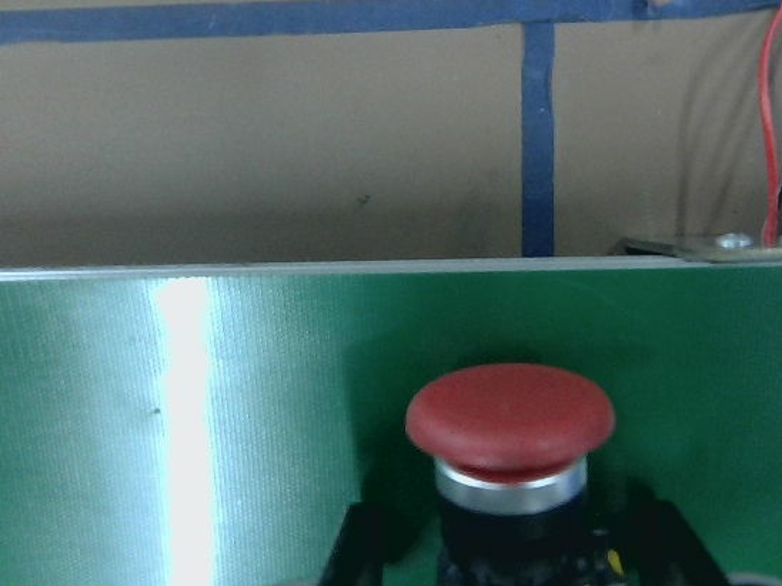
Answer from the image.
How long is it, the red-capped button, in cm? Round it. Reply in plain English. Estimated 4 centimetres.
